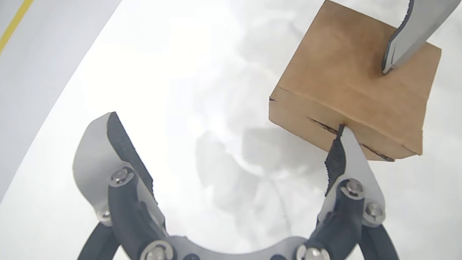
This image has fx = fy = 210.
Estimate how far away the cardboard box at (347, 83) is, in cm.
11.9
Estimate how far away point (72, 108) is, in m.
0.25
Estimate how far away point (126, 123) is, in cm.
23.9
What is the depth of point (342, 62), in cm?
11.7
